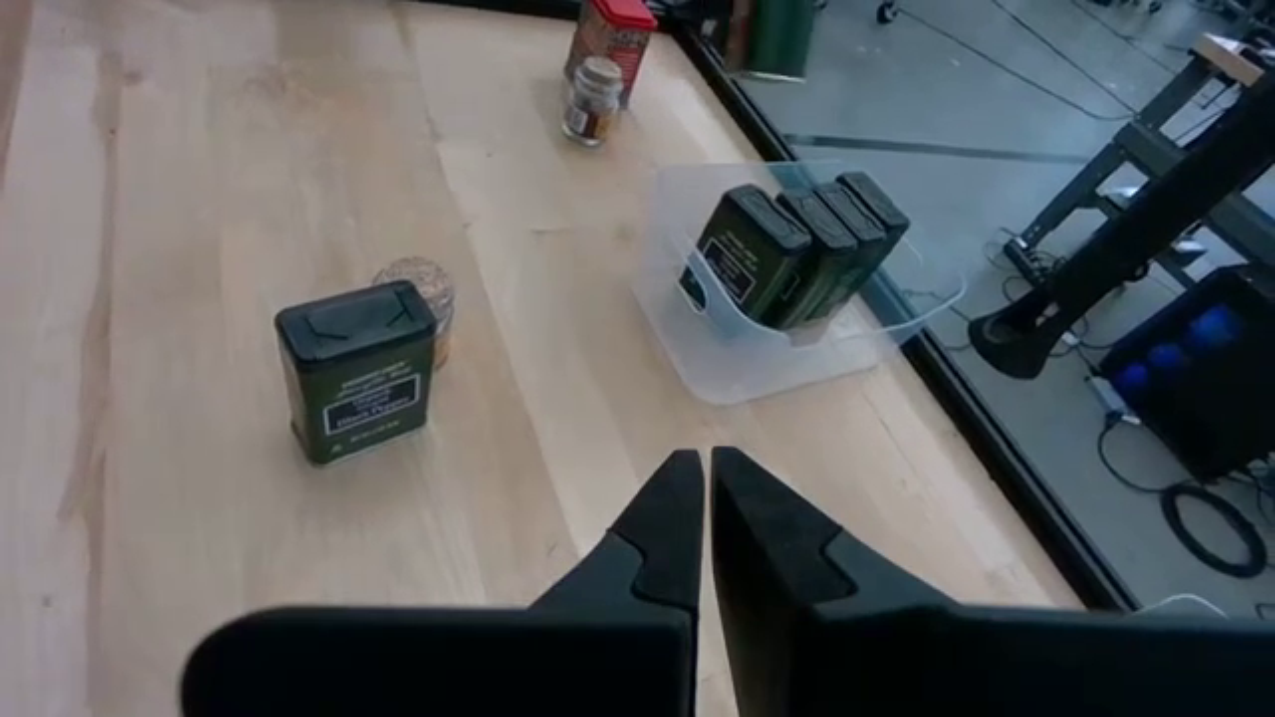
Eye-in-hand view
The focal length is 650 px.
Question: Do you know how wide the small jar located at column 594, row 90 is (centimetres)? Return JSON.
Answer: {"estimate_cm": 4.0}

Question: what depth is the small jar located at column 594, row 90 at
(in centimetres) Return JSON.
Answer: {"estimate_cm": 50.7}

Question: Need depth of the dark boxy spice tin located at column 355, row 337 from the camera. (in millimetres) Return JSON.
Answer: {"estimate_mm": 258}

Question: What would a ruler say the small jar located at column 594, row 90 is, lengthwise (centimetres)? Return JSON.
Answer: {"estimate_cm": 6.8}

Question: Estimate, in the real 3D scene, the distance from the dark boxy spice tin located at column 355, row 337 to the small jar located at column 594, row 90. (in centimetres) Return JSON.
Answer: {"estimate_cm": 33.1}

